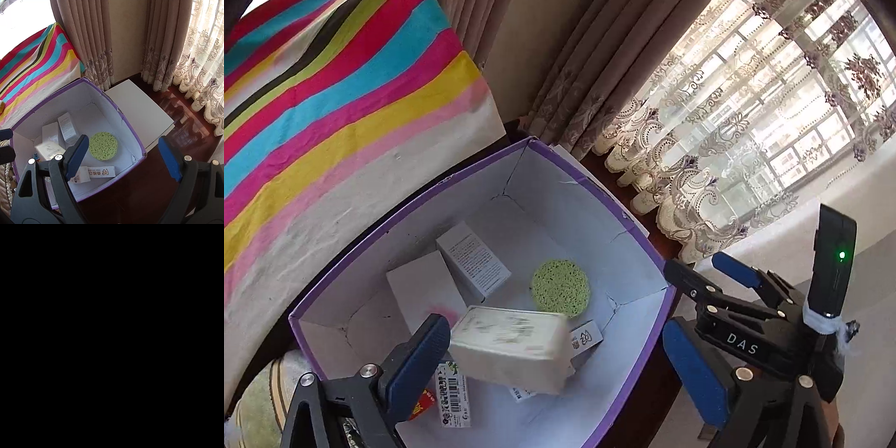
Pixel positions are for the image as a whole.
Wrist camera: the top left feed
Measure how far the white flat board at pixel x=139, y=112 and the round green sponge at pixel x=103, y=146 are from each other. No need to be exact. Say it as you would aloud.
six inches
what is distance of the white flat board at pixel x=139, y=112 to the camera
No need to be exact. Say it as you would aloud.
thirteen inches
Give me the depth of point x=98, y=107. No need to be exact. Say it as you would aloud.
thirteen inches
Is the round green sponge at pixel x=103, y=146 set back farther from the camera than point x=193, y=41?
nope
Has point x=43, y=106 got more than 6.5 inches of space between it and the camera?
yep
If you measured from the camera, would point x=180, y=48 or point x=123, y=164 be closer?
point x=123, y=164
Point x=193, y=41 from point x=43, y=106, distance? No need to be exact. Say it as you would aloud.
thirty-five inches
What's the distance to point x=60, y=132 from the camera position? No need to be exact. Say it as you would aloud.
eleven inches
